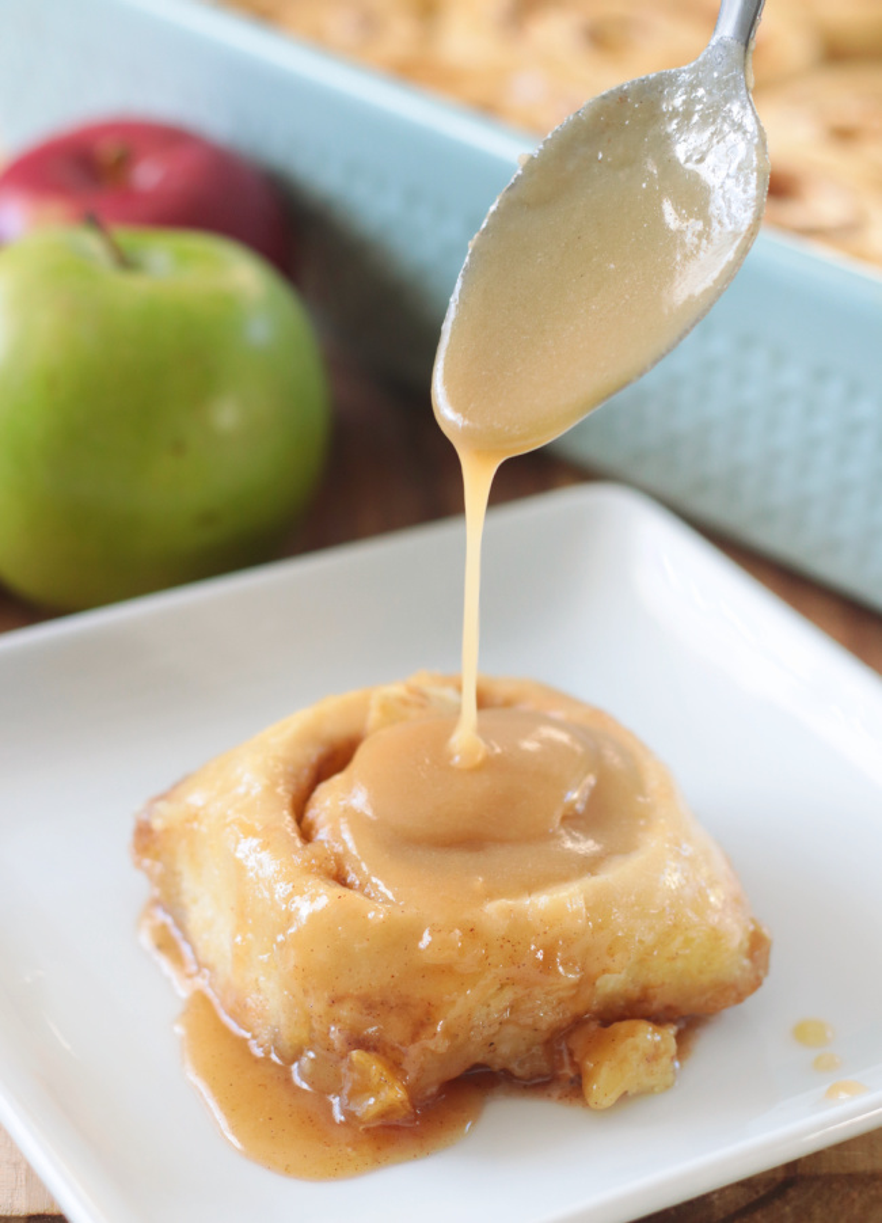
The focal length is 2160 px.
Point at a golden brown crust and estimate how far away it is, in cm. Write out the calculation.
Position in the image: (411, 952)
Opposite edges: (140, 865), (764, 957)
Span in the image = sqrt((764 - 140)^2 + (957 - 865)^2) = 631 px
Physical span ≈ 9.0 cm
Distance from the camera = focal length * physical span / span in the image = 2160 * 9.0 / 631 = 30.8 cm
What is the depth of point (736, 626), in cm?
38.5
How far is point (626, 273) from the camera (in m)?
0.308
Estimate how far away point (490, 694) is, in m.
0.349
